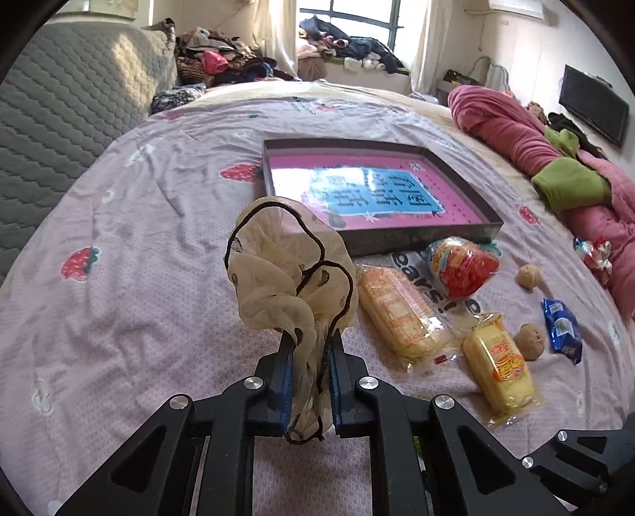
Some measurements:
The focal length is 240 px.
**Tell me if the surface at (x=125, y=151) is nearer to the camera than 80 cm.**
Yes

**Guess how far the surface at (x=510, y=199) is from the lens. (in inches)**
Roughly 14.4 in

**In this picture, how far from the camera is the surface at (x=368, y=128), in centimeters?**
Roughly 47.8 cm

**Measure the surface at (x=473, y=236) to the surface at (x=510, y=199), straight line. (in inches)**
Roughly 10.1 in

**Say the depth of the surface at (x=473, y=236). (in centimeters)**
Roughly 25.6 cm

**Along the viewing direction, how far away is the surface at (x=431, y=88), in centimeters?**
Roughly 212.0 cm

